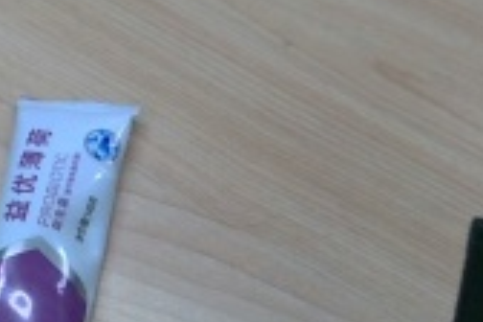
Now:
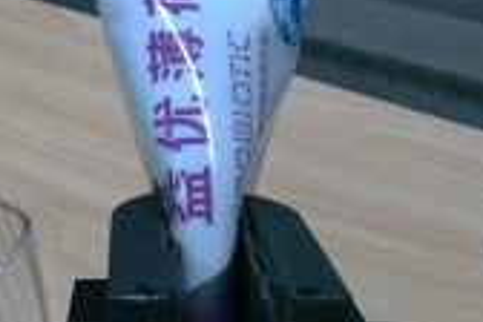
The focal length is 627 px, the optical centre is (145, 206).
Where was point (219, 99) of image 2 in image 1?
moved
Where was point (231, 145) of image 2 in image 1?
moved
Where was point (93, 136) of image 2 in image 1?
out of view
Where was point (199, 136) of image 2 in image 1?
moved
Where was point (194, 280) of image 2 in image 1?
moved
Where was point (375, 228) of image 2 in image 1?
out of view
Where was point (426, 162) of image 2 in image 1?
out of view
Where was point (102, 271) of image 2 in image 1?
out of view
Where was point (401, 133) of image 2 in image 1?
out of view
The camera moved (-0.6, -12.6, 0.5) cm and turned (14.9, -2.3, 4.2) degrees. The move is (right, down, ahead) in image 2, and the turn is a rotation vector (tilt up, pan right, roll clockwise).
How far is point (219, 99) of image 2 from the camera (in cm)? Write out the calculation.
In image 1: it moved, so can't triangulate
Depth ~ 8.7 cm
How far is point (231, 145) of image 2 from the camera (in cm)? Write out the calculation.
In image 1: it moved, so can't triangulate
Depth ~ 8.9 cm
